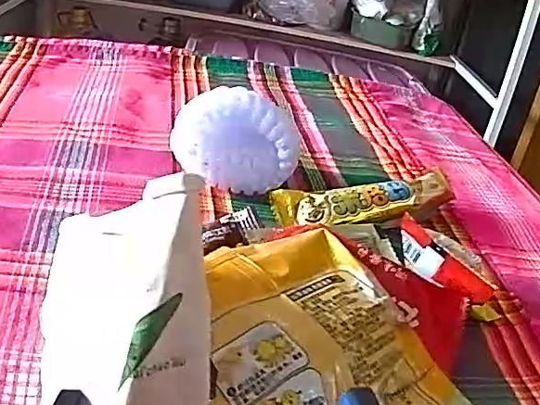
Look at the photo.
Is the white paper bag at <124, 317> neither left of the centre nor in the exact middle of the photo? -> no
Scanning the photo bottom row first and moving up, which gets encountered earlier, the white ribbed ball or the large yellow snack packet at <304, 325>? -> the large yellow snack packet
Scanning this photo from top to bottom, which of the white ribbed ball or the large yellow snack packet at <304, 325> do you reach last? -> the large yellow snack packet
Suppose the arm on whichever side of the frame is closer handles the white paper bag at <124, 317>. Is that the right-side arm? -> no
